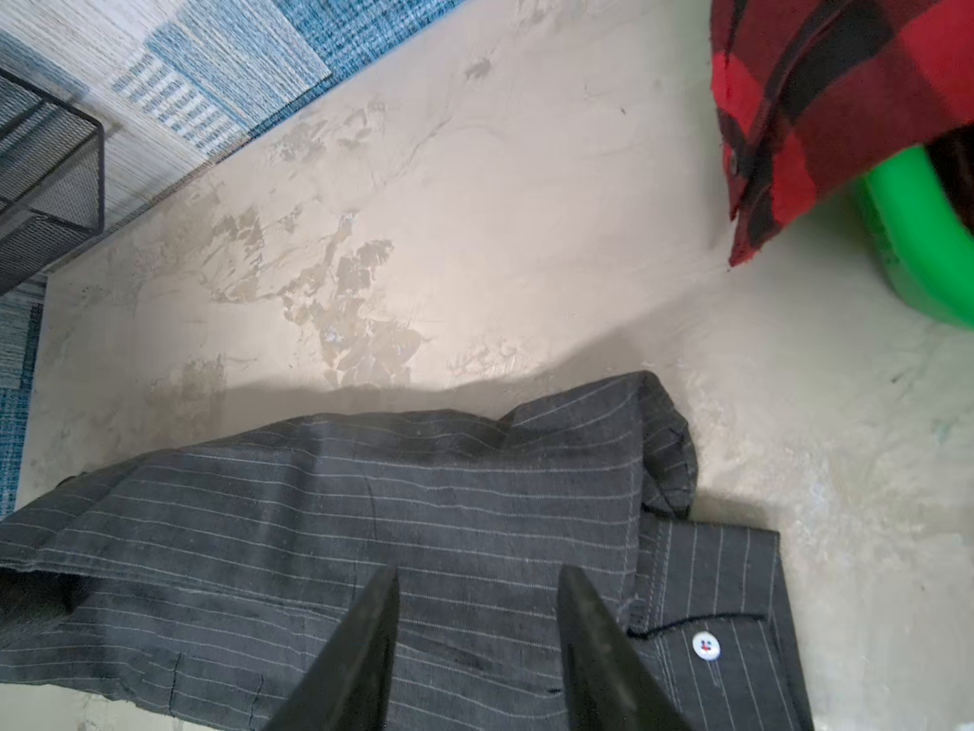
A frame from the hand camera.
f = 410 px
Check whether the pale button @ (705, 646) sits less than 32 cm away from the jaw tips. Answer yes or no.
Yes
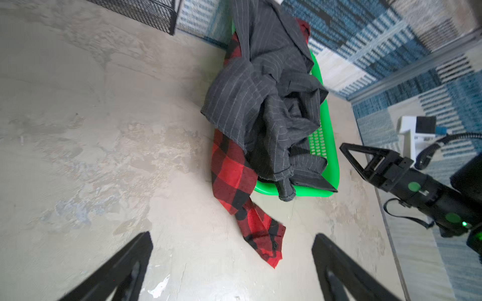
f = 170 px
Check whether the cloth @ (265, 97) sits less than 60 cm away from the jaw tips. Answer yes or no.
Yes
